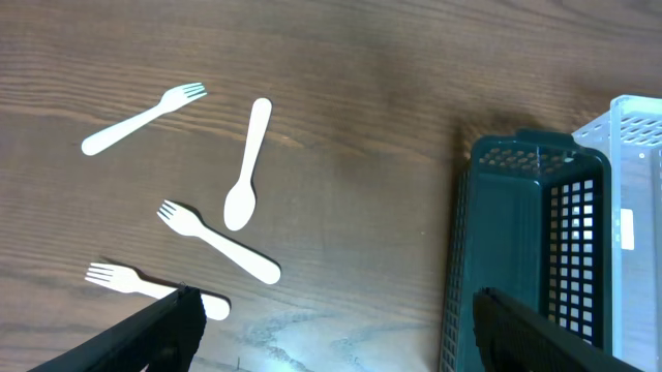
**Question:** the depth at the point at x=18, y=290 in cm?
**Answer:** ~37.4 cm

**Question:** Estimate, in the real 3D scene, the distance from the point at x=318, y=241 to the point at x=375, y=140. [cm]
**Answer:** ~13.8 cm

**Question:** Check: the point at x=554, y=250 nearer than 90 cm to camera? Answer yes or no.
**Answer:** Yes

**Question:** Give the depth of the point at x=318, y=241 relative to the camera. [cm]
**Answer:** ~38.2 cm

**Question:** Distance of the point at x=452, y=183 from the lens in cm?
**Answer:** ~39.4 cm

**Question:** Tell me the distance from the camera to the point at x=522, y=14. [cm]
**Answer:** ~43.3 cm

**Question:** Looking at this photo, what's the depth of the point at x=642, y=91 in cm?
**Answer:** ~41.4 cm

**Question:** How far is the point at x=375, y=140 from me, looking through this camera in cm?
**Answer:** ~40.3 cm

